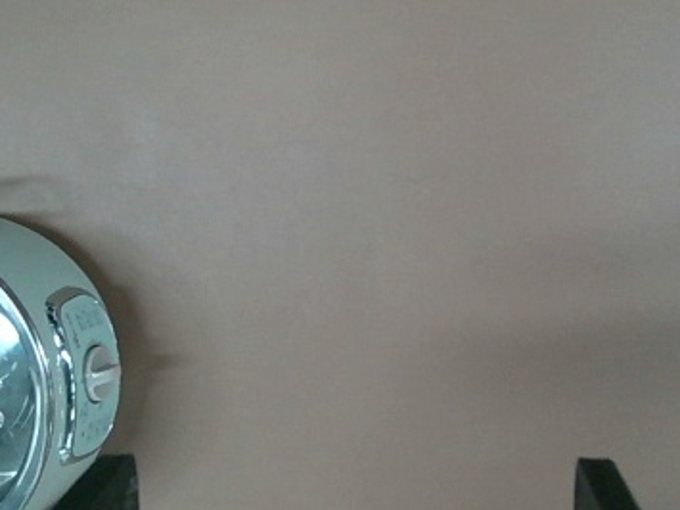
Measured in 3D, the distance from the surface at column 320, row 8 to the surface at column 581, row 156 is 25 cm.
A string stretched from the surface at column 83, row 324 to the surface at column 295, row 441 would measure 20 cm.
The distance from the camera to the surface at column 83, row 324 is 55 cm.
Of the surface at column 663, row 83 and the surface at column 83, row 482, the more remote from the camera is the surface at column 663, row 83.
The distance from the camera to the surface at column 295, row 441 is 63 cm.
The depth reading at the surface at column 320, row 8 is 61 cm.
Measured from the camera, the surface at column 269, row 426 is 63 cm away.
